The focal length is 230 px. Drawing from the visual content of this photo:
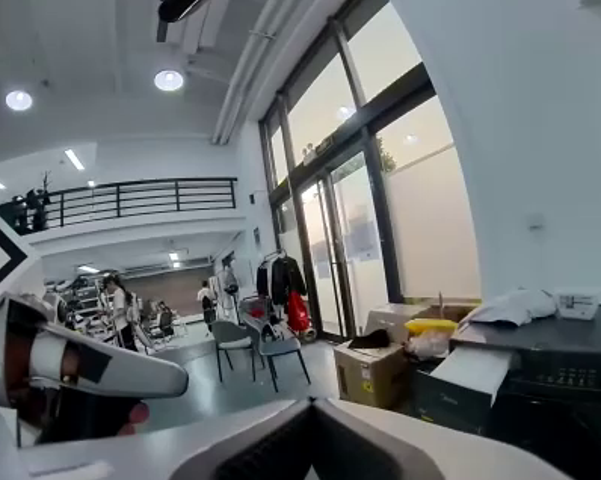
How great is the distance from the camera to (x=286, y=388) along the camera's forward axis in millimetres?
1842

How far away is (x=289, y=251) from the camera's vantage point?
386.9 centimetres

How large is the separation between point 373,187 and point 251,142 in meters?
3.08

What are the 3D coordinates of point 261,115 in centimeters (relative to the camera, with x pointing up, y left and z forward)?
(244.0, 74.6, 437.9)

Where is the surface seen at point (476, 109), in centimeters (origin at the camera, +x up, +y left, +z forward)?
(84.0, -102.2, 113.2)

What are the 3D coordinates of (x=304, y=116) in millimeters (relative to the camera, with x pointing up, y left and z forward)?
(1784, -43, 3261)

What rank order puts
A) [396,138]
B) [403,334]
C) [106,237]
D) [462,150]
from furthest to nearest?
[106,237] → [396,138] → [403,334] → [462,150]

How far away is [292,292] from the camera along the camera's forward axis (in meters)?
3.13

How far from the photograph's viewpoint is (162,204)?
4.17 m

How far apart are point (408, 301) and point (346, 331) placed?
1020 millimetres

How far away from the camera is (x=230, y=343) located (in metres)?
2.12

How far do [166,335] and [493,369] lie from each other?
5605 millimetres

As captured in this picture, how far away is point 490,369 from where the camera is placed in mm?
403

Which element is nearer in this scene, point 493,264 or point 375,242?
point 493,264

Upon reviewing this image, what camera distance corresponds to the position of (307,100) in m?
3.18

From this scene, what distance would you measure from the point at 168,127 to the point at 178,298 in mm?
3760

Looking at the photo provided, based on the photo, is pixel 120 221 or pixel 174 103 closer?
pixel 120 221

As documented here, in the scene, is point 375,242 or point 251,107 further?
point 251,107

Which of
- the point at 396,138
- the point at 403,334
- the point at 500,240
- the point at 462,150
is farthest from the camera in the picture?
the point at 396,138

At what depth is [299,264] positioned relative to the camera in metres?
3.53

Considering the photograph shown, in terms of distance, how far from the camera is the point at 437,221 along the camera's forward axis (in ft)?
5.62

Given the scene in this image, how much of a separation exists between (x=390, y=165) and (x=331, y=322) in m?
2.09

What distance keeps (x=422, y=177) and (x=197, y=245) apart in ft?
15.24
